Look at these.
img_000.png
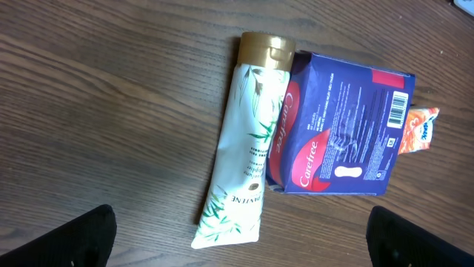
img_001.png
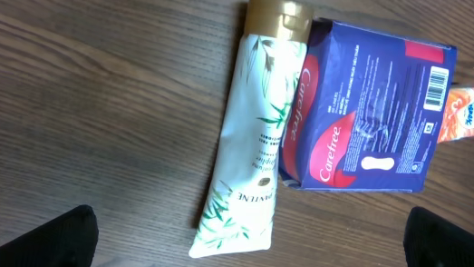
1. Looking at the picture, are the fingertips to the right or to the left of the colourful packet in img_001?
left
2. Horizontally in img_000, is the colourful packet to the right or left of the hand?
right
